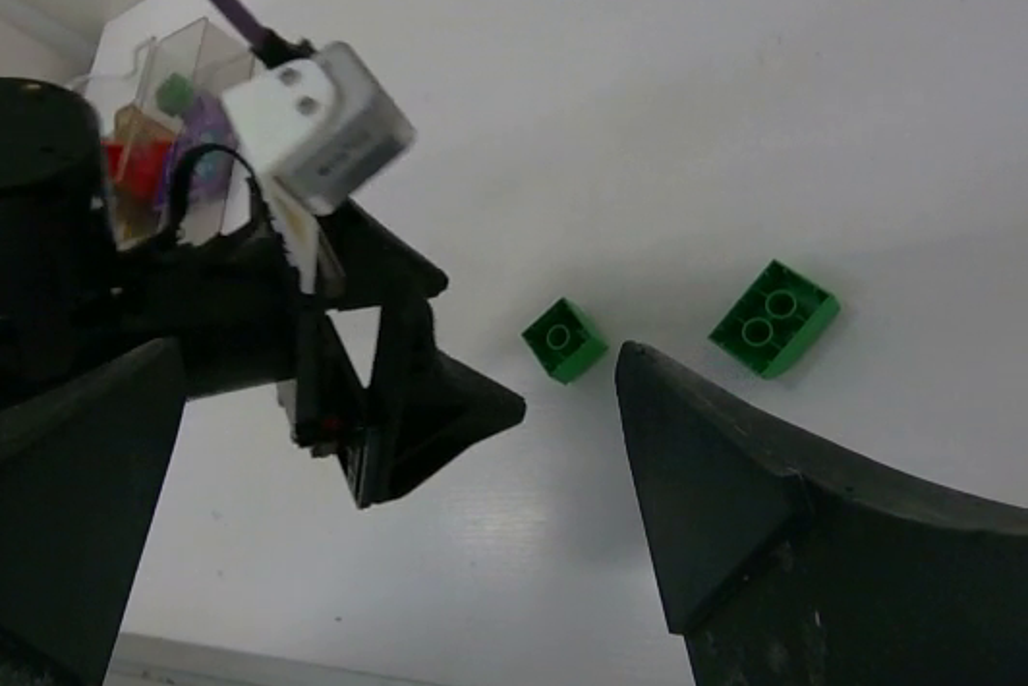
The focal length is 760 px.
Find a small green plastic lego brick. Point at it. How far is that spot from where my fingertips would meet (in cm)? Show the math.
Where the fingertips would meet: at (396, 360), depth ~ 14.9 cm
Small green plastic lego brick: at (785, 312), depth ~ 34.4 cm
Forward = object depth - fingertip depth = 34.4 - 14.9 = 19.5 cm
Right of the fingertips ~ 17.0 cm
Down from the fingertips ~ 0.4 cm
Total distance = sqrt(forward**2 + right**2 + down**2) = sqrt(19.5**2 + 17.0**2 + 0.4**2) = 25.9 cm
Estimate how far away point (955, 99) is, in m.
0.342
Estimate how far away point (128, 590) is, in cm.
12.3
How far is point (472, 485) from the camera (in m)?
0.421
